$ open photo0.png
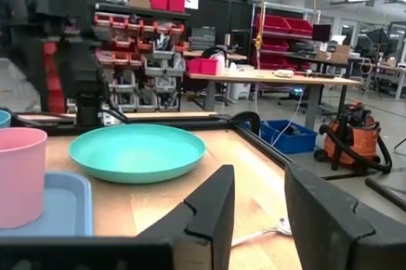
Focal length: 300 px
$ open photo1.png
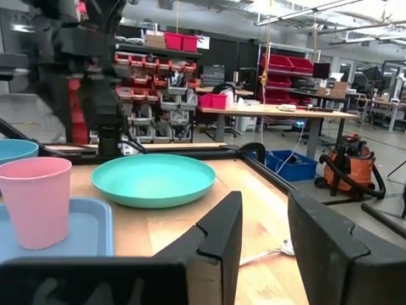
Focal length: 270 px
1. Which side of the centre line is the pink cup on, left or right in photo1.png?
Left.
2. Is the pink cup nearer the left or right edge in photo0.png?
Left.
